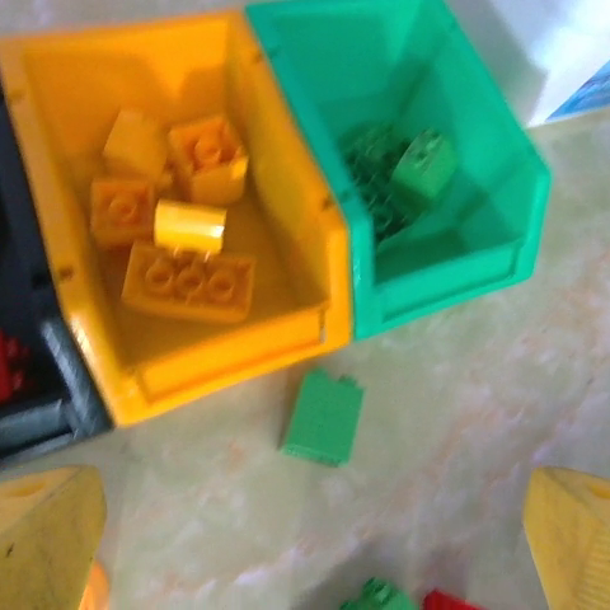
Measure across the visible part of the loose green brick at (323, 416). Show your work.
True span ≈ 3.2 cm
Edges: (293, 408), (356, 426)
Apparent span = √((356 - 293)² + (426 - 408)²) = 66 px
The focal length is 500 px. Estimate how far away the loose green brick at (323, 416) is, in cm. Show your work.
Depth = focal length · true span / apparent span = 500 · 3.2 / 66 = 24.2 cm
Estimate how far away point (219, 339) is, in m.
0.230
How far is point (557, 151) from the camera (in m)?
0.375
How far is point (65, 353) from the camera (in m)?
0.197
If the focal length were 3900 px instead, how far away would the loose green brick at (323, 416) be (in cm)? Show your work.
Depth = focal length · true span / apparent span = 3900 · 3.2 / 66 = 189.1 cm
